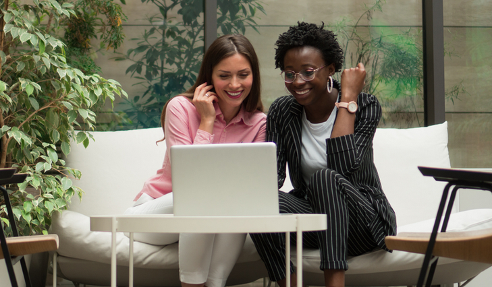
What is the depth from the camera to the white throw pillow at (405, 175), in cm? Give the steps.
Edges: (411, 128), (411, 223)
Actual span parallel to the image plane: about 35.4 cm
Span in the image = 223 - 128 = 95 px
Focal length: about 1080 px
Distance from the camera = focal length * actual span / span in the image = 1080 * 35.4 / 95 = 402.4 cm
